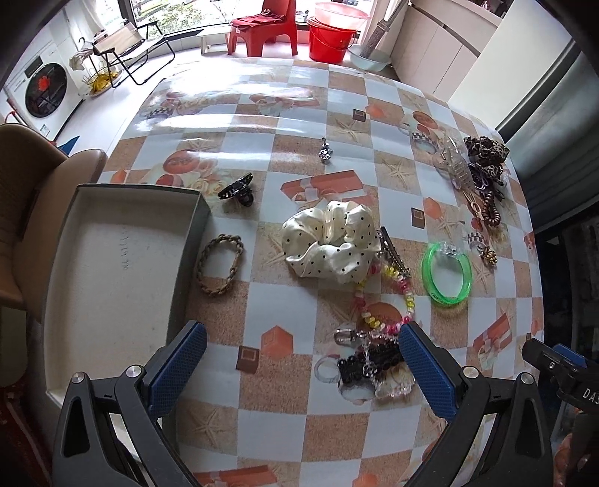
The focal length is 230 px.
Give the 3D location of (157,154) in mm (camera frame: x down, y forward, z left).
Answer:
(-139, 249, 198)

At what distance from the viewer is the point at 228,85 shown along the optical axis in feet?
0.958

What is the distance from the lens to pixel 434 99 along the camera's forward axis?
338 millimetres

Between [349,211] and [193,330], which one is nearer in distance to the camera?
[193,330]

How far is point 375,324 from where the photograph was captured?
0.696 feet

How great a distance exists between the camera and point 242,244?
0.225 m

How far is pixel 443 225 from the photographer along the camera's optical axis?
0.855 ft

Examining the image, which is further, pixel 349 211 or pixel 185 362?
pixel 349 211

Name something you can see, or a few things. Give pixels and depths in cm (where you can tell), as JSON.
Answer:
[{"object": "braided bracelet", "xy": [219, 264]}, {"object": "brown chair", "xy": [34, 180]}, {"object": "small silver charm", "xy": [325, 154], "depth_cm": 26.6}, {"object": "polka-dot scrunchie", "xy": [330, 240], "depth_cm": 21.2}, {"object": "bead chain", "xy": [386, 296]}, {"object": "checkered tablecloth", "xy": [285, 112], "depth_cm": 28.4}]

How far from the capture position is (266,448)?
0.564 ft

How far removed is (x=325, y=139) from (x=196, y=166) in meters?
0.169

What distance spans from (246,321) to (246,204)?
12.0 centimetres

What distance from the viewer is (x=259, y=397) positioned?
0.189 m

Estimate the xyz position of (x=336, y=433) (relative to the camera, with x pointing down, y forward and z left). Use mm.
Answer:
(181, 183, -35)

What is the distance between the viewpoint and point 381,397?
19.8 cm

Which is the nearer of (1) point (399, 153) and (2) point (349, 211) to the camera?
(2) point (349, 211)

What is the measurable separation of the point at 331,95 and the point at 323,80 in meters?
0.046

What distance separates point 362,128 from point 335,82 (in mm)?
119
